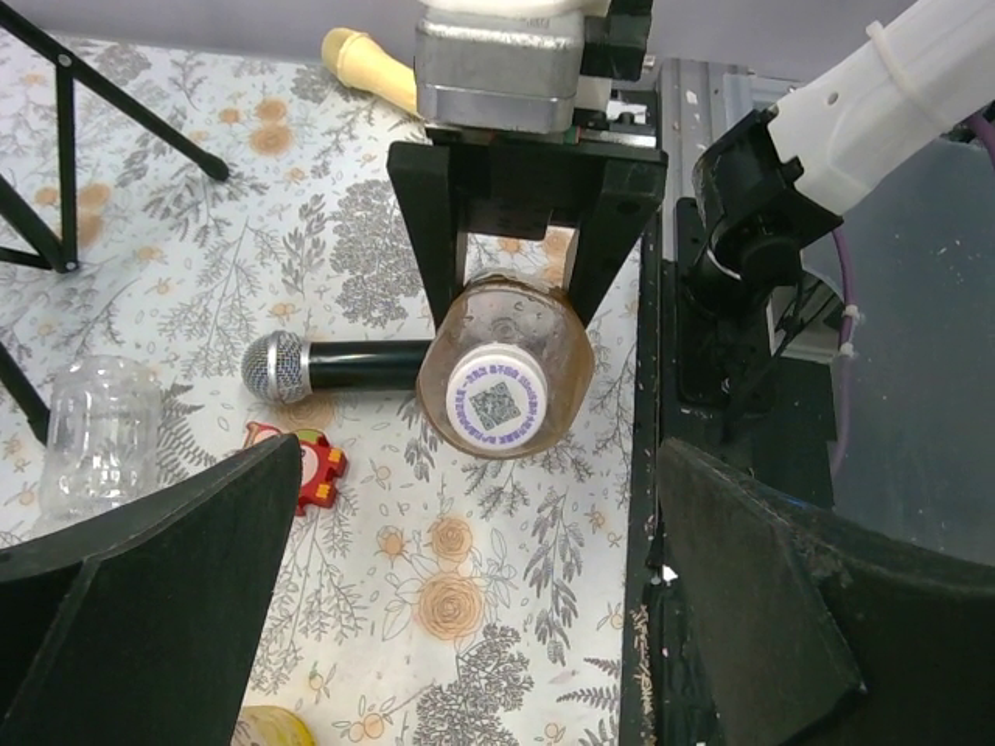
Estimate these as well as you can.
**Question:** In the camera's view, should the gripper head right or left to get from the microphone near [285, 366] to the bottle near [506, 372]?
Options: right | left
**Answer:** right

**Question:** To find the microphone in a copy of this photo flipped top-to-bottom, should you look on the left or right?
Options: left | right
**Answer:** left

